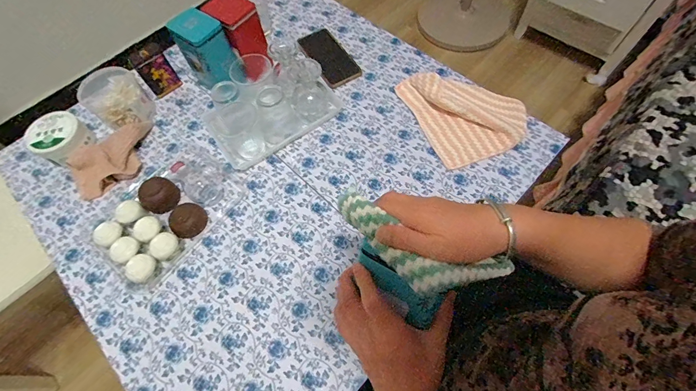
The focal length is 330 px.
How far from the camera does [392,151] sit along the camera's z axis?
620mm

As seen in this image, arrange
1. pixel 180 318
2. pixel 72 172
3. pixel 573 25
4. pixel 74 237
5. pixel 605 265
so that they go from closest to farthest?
pixel 605 265 → pixel 180 318 → pixel 74 237 → pixel 72 172 → pixel 573 25

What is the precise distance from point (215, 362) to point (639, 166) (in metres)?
0.843

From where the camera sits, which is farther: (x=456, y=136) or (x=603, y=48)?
(x=603, y=48)

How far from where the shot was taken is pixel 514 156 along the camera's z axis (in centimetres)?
60.1

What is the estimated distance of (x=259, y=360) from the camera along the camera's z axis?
0.468 m

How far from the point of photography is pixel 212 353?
1.554 feet

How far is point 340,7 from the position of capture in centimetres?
81.5

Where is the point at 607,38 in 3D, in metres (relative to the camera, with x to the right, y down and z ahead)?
(1.034, -0.628, 1.327)

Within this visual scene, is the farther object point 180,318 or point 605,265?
point 180,318

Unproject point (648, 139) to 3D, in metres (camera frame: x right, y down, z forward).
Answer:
(0.624, -0.116, 0.691)

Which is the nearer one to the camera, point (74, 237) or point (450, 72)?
point (74, 237)

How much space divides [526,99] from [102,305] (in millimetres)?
1875

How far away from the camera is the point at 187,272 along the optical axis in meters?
0.531

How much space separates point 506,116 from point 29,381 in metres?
1.374

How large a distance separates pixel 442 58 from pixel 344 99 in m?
1.255

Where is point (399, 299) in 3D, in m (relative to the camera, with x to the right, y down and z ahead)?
(0.047, 0.096, 0.305)

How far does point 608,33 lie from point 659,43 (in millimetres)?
283

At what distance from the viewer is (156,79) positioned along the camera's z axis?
664 millimetres

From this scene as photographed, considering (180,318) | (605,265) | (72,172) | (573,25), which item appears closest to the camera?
(605,265)

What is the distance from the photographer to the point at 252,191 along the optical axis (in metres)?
0.593

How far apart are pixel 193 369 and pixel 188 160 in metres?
0.361

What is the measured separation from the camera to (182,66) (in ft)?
2.436
